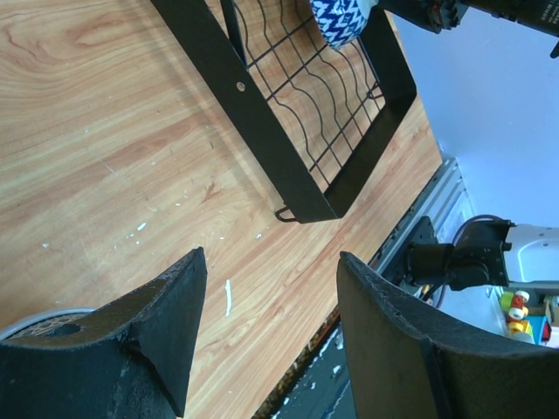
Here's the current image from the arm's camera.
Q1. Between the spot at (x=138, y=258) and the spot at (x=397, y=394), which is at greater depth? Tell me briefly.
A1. The spot at (x=138, y=258).

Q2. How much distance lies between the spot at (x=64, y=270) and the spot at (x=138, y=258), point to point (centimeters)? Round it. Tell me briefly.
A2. 5 cm or so.

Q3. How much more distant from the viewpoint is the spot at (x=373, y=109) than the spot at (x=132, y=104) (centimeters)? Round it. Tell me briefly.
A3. Estimated 27 cm.

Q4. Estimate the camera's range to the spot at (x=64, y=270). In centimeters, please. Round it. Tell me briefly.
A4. Around 26 cm.

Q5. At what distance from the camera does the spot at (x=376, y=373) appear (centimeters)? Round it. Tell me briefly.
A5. I'd say 9 cm.

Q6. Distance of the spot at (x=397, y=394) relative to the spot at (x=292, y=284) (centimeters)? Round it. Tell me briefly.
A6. Close to 34 cm.

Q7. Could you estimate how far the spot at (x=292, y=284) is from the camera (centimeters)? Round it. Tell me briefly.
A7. Approximately 42 cm.

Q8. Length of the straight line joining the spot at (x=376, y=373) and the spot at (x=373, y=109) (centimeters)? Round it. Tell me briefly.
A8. That's roughly 53 cm.

